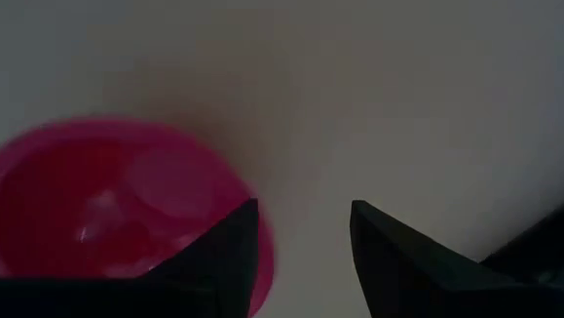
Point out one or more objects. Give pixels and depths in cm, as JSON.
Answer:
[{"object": "pink bowl", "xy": [108, 207], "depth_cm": 14.9}]

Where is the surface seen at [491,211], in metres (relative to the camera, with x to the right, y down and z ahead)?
(0.113, 0.028, 0.172)

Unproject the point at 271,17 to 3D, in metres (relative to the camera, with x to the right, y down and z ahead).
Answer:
(-0.004, -0.058, 0.128)

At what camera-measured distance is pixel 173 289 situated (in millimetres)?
35

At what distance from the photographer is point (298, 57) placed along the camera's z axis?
0.135 m

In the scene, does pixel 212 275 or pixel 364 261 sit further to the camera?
pixel 364 261

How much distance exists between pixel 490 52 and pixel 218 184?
0.436ft

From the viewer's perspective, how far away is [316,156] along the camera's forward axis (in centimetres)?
15.8

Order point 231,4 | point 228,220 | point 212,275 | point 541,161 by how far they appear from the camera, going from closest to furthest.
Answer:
point 212,275 < point 228,220 < point 231,4 < point 541,161

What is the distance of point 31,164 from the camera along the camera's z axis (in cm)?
12.7

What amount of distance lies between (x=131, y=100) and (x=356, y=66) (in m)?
0.103

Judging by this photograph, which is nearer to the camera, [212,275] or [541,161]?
[212,275]

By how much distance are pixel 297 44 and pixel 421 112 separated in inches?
2.55

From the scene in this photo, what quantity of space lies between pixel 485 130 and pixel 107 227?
186mm

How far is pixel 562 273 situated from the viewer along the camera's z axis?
0.559ft

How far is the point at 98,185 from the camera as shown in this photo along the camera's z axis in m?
0.144

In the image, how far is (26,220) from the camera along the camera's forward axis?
131 mm

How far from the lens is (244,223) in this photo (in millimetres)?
81
